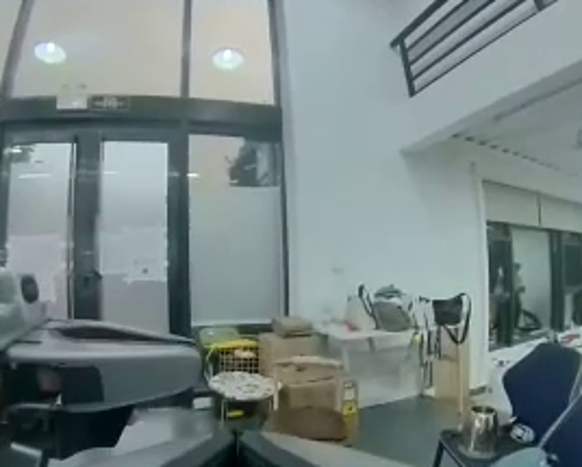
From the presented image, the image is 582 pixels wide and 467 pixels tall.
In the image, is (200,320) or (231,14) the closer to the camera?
(200,320)

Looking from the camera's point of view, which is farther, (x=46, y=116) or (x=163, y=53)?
(x=163, y=53)

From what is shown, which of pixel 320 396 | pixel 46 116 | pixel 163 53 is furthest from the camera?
pixel 163 53

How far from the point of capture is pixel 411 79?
147.24 inches

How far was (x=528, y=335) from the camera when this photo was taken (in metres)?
5.08

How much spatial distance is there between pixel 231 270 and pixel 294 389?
1.43 meters

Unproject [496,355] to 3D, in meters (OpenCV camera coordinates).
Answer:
(3.113, 1.730, 4.429)

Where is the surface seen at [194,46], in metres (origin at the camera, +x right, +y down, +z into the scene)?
(-1.002, -2.087, 3.302)

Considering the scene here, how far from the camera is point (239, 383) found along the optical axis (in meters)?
2.12

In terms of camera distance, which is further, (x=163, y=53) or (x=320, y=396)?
(x=163, y=53)

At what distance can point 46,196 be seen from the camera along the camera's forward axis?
256.5 centimetres

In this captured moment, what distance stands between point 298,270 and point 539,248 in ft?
16.30

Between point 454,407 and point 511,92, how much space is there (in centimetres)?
291.8

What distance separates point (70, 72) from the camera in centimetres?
275.7

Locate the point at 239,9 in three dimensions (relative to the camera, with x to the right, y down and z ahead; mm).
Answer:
(-535, -2726, 3593)

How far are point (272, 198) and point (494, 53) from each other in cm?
246.5

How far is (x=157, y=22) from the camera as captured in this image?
3.19 m

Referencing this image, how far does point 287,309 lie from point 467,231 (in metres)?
2.54

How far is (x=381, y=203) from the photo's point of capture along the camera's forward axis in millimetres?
3495

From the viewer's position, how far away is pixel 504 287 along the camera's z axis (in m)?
4.83

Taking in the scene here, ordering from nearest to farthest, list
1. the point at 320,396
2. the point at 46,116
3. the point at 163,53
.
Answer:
the point at 320,396 < the point at 46,116 < the point at 163,53

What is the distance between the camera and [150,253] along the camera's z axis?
113.74 inches

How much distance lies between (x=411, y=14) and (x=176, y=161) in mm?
3457
